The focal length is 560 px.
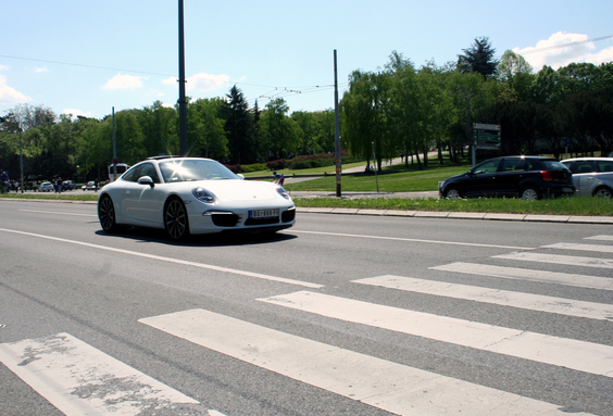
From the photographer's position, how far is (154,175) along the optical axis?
10931 mm

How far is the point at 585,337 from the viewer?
3.99 m

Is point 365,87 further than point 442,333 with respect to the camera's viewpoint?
Yes

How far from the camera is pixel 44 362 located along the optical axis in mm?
3737

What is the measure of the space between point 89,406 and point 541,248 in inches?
272

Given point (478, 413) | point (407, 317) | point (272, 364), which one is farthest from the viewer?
point (407, 317)

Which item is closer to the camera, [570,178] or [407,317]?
[407,317]

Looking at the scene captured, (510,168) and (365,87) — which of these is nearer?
(510,168)

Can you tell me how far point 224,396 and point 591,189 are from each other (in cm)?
1787

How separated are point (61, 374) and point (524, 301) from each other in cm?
382

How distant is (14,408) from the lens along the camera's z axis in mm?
3029

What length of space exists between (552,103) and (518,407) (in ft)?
271

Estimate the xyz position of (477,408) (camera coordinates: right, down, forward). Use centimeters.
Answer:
(87, 103, 287)

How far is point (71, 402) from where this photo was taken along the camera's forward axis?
3.09 meters

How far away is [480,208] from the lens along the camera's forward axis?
1391 cm

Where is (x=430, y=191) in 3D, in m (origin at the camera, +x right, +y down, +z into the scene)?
(6.98, -0.92, 31.46)

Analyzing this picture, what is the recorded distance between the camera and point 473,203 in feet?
48.7

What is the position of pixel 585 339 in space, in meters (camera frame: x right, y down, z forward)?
(1.95, 0.92, 3.93)

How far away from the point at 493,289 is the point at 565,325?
49.5 inches

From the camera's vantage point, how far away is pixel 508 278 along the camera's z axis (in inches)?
238

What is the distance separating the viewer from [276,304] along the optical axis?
5.11 meters

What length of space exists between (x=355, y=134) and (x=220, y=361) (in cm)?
5928

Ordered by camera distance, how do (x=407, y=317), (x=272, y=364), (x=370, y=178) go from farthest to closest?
1. (x=370, y=178)
2. (x=407, y=317)
3. (x=272, y=364)
